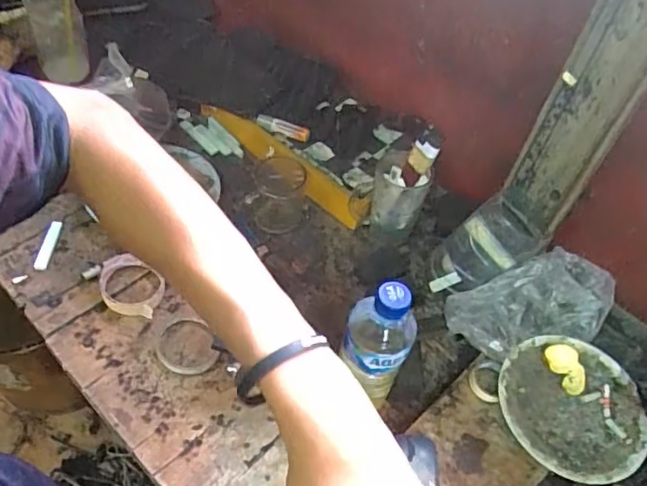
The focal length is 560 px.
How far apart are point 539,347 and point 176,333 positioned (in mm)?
450

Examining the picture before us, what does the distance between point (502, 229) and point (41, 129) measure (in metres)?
0.511

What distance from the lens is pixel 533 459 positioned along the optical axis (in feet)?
2.063

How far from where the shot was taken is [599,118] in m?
0.629

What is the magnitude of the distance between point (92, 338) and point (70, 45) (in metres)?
0.529

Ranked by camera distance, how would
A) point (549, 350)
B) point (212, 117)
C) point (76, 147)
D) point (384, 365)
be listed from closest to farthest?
point (76, 147)
point (384, 365)
point (549, 350)
point (212, 117)

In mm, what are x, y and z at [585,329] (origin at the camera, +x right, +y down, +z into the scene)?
(330, 113, 744)

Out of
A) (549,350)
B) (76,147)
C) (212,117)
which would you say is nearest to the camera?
(76,147)

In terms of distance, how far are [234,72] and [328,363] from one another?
847 millimetres

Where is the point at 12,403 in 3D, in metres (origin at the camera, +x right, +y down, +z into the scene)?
(-0.801, 0.413, 1.343)

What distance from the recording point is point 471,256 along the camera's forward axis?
72.3cm

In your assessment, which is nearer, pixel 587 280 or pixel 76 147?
pixel 76 147

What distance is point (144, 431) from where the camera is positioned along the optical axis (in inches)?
24.05

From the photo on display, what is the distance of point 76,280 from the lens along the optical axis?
28.24 inches

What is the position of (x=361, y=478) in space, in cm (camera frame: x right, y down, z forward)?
(2.0, 12.3, 28.6)

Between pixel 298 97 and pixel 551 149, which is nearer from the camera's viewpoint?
pixel 551 149

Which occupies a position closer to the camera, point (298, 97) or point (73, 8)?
point (73, 8)

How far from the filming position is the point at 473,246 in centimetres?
71.7

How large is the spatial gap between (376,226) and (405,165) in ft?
0.313

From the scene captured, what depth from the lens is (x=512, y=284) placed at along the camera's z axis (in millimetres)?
691

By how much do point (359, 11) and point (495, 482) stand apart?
0.599 metres

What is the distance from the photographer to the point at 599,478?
0.622 meters

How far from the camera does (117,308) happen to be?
2.298 ft
